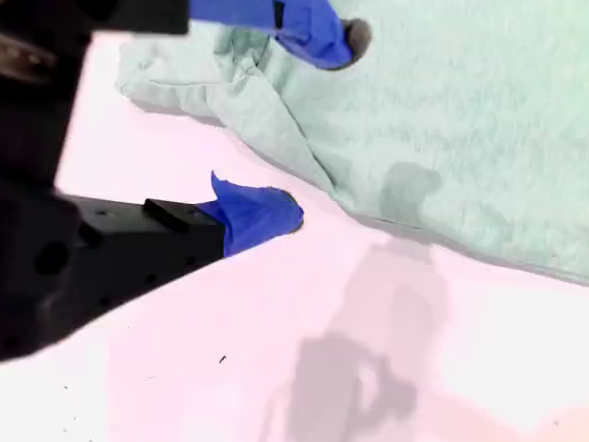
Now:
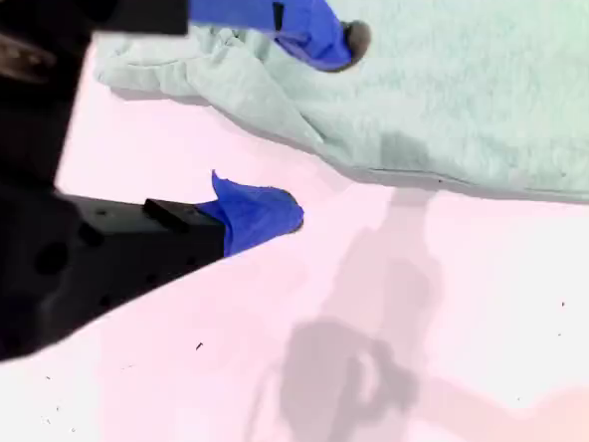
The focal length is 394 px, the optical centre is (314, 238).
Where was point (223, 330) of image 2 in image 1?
[235, 347]
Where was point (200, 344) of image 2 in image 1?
[212, 361]
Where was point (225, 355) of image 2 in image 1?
[236, 373]
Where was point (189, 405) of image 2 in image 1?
[199, 421]
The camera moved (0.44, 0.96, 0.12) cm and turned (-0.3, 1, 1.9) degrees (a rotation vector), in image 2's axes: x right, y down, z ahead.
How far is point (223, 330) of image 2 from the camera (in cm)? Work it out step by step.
Match in image 1: (235, 347)
Lens distortion: small
With the camera's turn undone = (235, 347) rotated by (0.3, -1, -1.9) degrees = (232, 348)
Disparity in y = 348 - 330 = 18 px
Pixels from centre = 348 - 238 = 110 px
Depth = (focal length * move down - pixels from centre * move ahead) / disparity = (394 * 0.96 - 110 * 0.12) / 18 = (378.24 - 13.2) / 18 = 365.04 / 18 = 20.3 cm
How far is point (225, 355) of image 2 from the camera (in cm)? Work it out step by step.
Match in image 1: (236, 373)
Lens distortion: small
With the camera's turn undone = (236, 373) rotated by (0.3, -1, -1.9) degrees = (233, 374)
Disparity in y = 374 - 355 = 19 px
Pixels from centre = 374 - 238 = 136 px
Depth = (focal length * move down - pixels from centre * move ahead) / disparity = (394 * 0.96 - 136 * 0.12) / 19 = (378.24 - 16.32) / 19 = 361.92 / 19 = 19.0 cm
